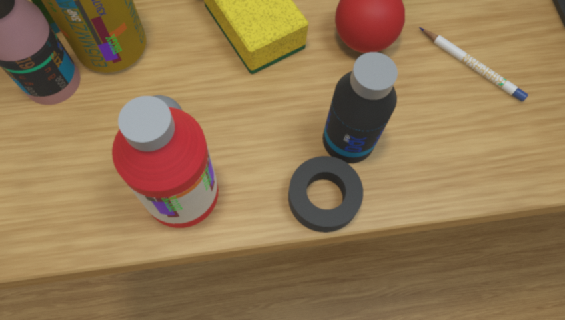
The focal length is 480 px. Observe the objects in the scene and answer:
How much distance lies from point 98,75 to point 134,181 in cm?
18.4

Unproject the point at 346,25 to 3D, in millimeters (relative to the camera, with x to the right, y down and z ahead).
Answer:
(57, -119, 422)

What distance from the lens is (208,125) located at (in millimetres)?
425

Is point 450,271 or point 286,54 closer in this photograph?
point 286,54

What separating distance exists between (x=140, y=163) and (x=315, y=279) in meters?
0.920

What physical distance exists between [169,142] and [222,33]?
0.679 feet

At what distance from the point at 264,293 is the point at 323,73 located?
795 mm

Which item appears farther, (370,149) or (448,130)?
(448,130)

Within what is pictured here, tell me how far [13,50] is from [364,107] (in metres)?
0.261

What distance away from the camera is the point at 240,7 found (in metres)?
0.427

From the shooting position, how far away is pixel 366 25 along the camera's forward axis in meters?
0.413

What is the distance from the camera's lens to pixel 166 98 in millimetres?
395

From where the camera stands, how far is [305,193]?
1.260ft

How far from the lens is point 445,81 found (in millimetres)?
451

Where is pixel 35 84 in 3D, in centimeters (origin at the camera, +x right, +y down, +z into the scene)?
(-20.4, -6.3, 39.5)

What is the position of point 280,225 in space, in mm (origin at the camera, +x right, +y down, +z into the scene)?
(-1, 54, 393)

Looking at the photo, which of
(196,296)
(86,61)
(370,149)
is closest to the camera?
(370,149)

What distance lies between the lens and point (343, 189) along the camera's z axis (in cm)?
39.6

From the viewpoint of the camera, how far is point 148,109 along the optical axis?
27.7 cm

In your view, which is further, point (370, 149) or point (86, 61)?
point (86, 61)

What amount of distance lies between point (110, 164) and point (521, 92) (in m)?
0.375

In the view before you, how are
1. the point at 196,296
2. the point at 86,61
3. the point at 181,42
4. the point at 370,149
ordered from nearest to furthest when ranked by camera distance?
the point at 370,149 → the point at 86,61 → the point at 181,42 → the point at 196,296

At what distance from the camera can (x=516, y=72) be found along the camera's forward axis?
45.8 centimetres
